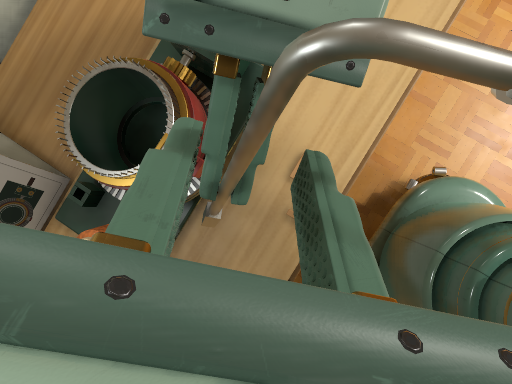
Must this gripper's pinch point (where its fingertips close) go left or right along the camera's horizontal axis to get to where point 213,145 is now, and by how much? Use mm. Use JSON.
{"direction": "left", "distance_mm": 21}

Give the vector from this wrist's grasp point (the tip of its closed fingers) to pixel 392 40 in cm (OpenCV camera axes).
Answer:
(3.2, -1.8, -7.2)

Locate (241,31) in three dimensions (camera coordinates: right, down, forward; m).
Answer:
(-0.007, -0.076, 0.174)

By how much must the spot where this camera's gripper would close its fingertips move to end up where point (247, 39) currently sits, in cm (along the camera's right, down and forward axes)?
(-0.1, -5.8, 2.4)

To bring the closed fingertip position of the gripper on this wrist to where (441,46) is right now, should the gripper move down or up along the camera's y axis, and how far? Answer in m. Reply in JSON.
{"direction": "up", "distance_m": 0.017}

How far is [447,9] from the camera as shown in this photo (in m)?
0.473

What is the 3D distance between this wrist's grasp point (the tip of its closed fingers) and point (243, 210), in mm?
346

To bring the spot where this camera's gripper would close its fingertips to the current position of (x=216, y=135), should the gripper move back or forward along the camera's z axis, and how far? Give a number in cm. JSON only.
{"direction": "forward", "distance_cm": 5.6}

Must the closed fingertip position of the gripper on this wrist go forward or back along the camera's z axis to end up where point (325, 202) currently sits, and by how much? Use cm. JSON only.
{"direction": "back", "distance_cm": 3.2}

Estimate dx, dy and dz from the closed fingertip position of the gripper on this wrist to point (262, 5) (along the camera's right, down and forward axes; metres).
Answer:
(0.006, -0.071, 0.018)

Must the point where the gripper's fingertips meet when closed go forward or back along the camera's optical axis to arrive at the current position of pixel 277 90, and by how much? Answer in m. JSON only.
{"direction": "back", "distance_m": 0.049}

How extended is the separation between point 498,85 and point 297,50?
0.159ft

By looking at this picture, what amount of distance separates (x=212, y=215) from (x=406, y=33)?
22.5 cm

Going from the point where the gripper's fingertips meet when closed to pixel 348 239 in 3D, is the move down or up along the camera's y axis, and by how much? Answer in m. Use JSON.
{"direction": "down", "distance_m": 0.028}

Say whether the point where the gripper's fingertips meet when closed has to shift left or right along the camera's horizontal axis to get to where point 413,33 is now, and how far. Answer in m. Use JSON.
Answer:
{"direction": "right", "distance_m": 0.037}

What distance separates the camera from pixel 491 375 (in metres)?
0.064

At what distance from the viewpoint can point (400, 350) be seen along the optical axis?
0.063m

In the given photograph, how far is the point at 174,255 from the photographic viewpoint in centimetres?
50.5

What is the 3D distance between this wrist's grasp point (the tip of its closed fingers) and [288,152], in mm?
345
